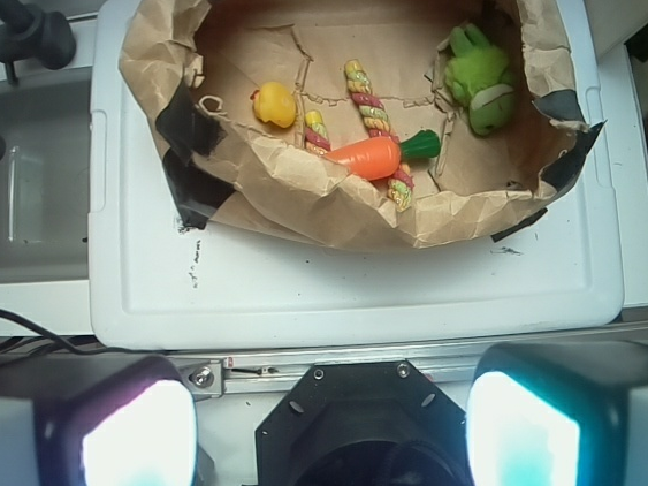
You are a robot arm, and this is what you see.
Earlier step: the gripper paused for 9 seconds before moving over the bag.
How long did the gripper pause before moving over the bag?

The gripper paused for 9 seconds.

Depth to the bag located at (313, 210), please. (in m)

About 0.183 m.

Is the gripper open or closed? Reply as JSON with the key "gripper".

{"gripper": "open"}

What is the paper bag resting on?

A white plastic lid or bin

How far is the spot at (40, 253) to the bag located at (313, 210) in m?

Close to 0.269 m.

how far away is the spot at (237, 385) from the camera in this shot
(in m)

Close to 0.285 m.

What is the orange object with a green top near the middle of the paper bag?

A toy carrot

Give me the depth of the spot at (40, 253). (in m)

Looks like 0.307 m.

